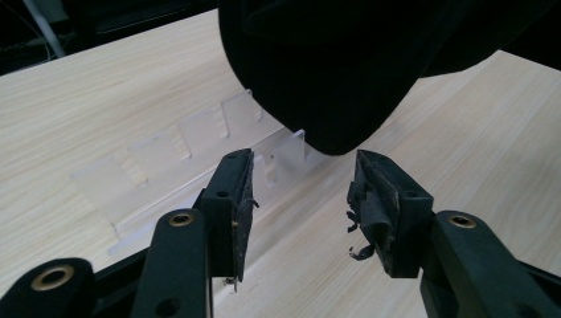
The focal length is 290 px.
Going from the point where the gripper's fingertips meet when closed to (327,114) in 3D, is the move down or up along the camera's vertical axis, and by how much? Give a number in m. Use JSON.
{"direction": "up", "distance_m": 0.037}

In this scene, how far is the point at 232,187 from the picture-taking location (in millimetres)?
80

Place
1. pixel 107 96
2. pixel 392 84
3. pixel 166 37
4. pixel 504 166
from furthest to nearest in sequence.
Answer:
pixel 166 37 → pixel 107 96 → pixel 504 166 → pixel 392 84

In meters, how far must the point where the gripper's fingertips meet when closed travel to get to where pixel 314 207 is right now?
0.140

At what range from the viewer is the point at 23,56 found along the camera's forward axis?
1473 mm

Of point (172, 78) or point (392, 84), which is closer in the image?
point (392, 84)

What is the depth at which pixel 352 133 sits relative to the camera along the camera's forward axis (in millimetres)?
184

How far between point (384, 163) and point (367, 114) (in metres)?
0.081

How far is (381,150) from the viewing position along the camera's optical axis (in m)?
0.292

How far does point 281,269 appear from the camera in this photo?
212mm

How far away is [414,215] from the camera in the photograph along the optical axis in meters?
0.075

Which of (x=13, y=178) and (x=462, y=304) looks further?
(x=13, y=178)

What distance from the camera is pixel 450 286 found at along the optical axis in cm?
6.5

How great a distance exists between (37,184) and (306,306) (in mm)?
257

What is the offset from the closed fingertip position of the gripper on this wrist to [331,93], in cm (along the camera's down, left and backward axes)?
(-4.9, -2.3, -6.9)

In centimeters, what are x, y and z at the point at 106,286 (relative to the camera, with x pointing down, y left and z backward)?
(2.8, 3.8, -6.2)

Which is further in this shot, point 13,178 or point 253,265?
point 13,178

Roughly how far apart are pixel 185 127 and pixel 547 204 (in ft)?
1.040

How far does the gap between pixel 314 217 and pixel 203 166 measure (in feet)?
0.349

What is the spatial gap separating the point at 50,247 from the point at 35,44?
6.076 feet

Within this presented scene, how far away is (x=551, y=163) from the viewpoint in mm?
284

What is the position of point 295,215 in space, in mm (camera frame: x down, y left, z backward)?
(47, -13, -242)

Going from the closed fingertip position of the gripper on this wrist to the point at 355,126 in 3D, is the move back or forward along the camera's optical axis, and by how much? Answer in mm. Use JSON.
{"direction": "forward", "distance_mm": 66}

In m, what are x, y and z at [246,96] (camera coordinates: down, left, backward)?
(-0.053, 0.028, -0.241)

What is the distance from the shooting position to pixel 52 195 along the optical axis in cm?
25.0

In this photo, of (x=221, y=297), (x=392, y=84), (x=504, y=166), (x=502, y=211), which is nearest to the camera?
(x=392, y=84)

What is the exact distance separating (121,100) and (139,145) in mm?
179
